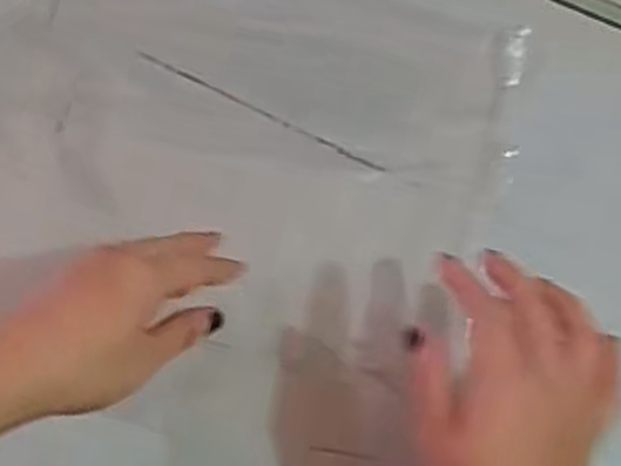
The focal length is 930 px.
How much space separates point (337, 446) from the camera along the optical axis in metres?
0.51

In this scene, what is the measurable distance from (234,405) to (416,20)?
10.44 inches

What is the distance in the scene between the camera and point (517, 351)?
443 mm

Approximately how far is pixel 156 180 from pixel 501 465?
0.25 metres

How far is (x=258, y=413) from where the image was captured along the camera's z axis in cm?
51.1

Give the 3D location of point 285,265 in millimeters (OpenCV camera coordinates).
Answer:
(-15, 19, 530)

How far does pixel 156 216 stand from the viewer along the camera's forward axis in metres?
0.53

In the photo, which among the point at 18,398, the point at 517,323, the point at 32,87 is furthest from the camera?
the point at 32,87

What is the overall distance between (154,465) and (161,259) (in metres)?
0.13

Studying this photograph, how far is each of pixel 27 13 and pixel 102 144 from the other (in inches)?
3.87

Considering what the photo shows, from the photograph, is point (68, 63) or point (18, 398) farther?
point (68, 63)

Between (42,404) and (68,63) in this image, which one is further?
(68,63)

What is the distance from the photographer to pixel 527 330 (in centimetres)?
45.3

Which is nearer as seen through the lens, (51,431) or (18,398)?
(18,398)

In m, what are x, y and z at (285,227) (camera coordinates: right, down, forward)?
(-0.015, -0.003, 0.539)

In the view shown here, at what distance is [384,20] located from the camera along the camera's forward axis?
589 mm

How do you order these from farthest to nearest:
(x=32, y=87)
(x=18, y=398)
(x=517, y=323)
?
(x=32, y=87)
(x=517, y=323)
(x=18, y=398)

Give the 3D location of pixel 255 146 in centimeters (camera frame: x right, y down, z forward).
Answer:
(-3.4, -5.2, 55.4)

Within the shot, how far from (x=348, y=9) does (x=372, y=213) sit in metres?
0.13

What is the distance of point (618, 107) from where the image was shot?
0.59 metres

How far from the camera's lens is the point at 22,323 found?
1.271ft

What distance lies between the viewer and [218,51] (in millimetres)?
569

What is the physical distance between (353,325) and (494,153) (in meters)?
0.14
